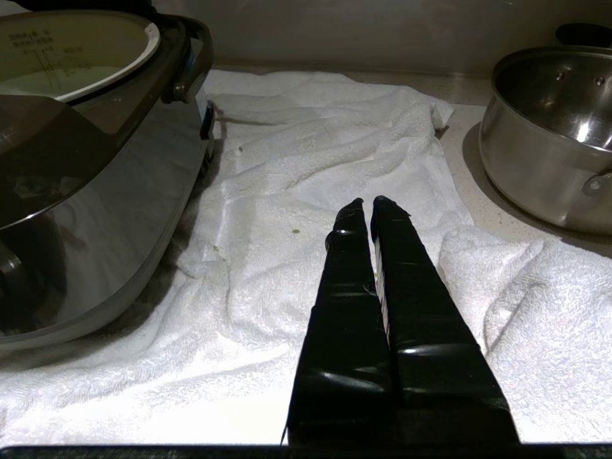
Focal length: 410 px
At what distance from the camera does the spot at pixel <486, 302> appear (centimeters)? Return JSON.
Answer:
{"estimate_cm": 33.0}
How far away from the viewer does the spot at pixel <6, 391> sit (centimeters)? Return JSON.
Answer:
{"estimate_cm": 32.5}
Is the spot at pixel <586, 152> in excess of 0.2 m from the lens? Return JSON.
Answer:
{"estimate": true}
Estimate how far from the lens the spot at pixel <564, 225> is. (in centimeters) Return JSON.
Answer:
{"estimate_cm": 41.0}
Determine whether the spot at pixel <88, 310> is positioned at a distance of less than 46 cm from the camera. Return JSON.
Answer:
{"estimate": true}
